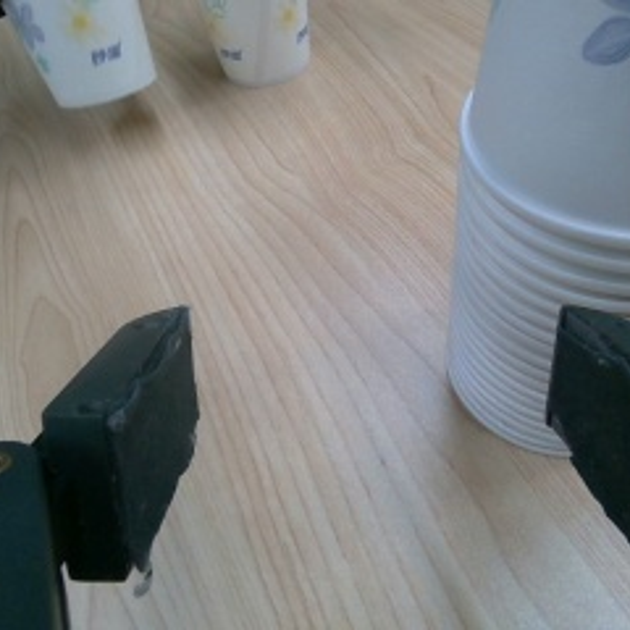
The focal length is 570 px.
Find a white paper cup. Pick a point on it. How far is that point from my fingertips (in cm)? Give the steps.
Where the fingertips would meet: at (372, 348), depth ≈ 11.2 cm
White paper cup: at (82, 35), depth ≈ 26.0 cm
Forward = object depth − fingertip depth = 26.0 − 11.2 = 14.8 cm
Right of the fingertips ≈ -12.1 cm
Down from the fingertips ≈ -13.5 cm
Total distance = √(forward² + right² + down²) = √(14.8² + (-12.1)² + (-13.5)²) = 23.4 cm
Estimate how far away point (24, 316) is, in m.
0.247
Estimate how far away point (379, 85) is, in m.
0.315
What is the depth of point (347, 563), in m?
0.167
